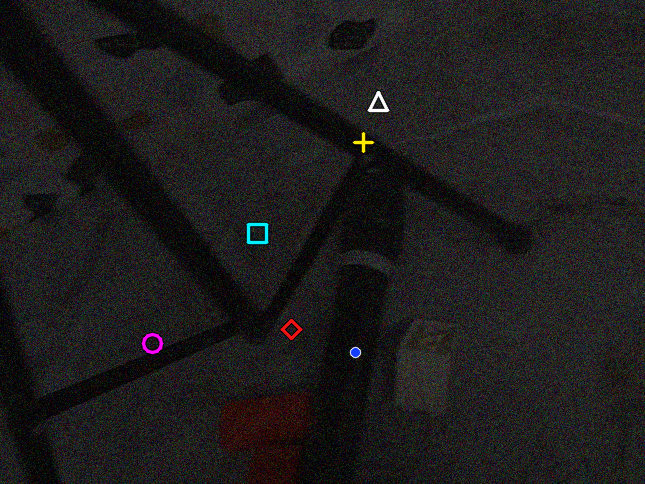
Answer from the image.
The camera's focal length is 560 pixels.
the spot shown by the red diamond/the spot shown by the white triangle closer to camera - The spot shown by the red diamond.
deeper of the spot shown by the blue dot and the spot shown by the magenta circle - The spot shown by the magenta circle.
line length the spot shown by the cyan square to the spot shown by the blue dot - 14.4 centimetres.
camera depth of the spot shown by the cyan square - 45.5 centimetres.
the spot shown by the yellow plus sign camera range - 28.5 centimetres.
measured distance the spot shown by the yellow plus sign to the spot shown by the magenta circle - 22.9 centimetres.
